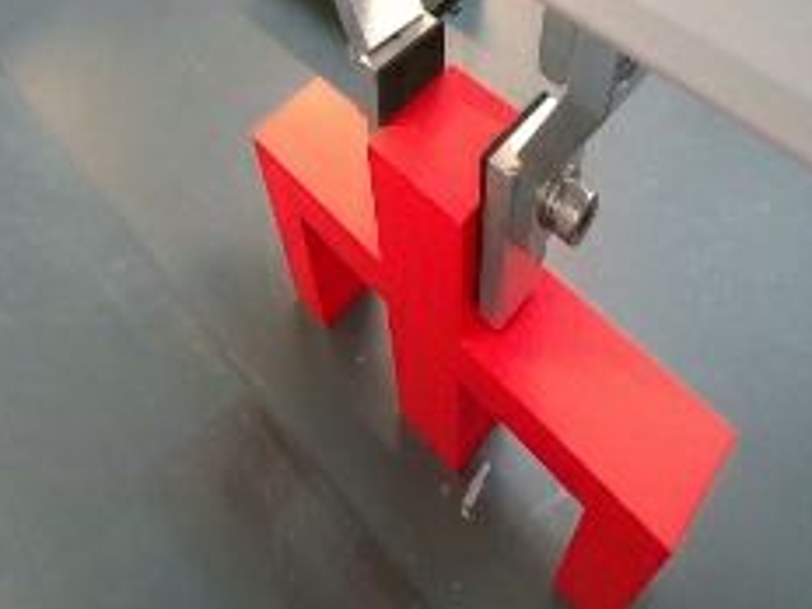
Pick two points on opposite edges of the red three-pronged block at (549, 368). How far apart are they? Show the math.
Actual size ~ 16.6 cm
Opposite edges: (304, 92), (688, 524)
Size in the image = sqrt((688 - 304)**2 + (524 - 92)**2) = 578 px
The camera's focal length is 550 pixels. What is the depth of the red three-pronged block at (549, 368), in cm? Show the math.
Distance from the camera = focal length * actual size / size in the image = 550 * 16.6 / 578 = 15.8 cm
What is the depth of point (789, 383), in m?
0.211
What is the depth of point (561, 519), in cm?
19.3
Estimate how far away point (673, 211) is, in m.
0.249
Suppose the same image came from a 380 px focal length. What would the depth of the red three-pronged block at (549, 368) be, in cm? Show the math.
Distance from the camera = focal length * actual size / size in the image = 380 * 16.6 / 578 = 10.9 cm
